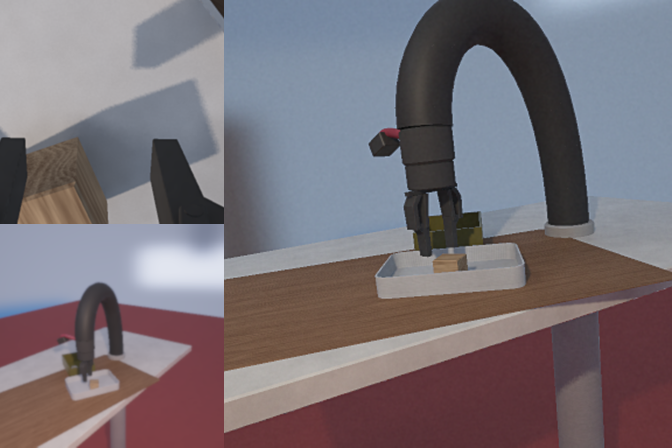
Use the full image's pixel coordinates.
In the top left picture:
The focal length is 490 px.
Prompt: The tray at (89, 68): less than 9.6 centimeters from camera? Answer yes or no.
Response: No.

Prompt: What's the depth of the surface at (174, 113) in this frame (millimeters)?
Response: Approximately 199 millimeters.

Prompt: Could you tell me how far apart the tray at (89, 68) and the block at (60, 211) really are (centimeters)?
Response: Approximately 5.5 centimeters.

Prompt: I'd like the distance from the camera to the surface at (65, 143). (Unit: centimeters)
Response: Approximately 19.9 centimeters.

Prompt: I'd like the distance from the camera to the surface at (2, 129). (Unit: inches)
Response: Approximately 7.9 inches.

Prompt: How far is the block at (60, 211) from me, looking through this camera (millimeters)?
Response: Approximately 176 millimeters.

